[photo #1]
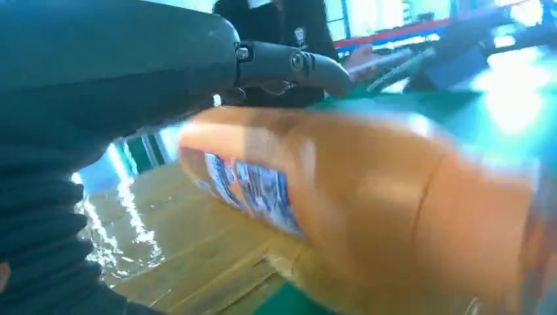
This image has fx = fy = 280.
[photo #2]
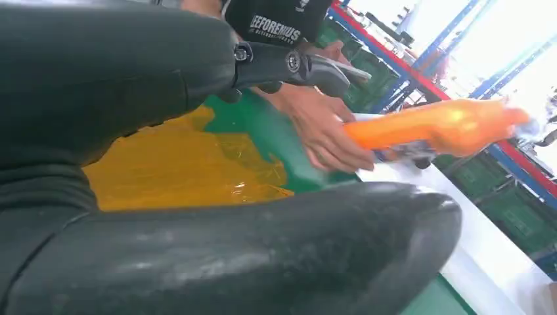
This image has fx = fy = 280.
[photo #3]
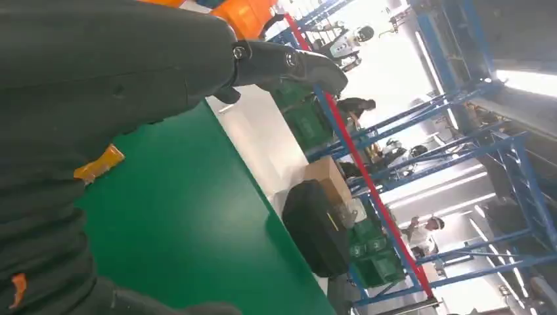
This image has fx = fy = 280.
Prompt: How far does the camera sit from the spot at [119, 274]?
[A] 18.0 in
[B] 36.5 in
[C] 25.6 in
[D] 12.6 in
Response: D

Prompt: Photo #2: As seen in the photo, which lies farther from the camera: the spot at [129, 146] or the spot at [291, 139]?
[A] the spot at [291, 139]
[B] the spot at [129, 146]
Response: A

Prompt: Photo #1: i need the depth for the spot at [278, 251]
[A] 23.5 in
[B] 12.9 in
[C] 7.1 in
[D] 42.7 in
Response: C

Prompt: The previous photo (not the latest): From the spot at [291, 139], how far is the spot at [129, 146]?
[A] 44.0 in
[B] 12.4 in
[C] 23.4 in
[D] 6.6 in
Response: B

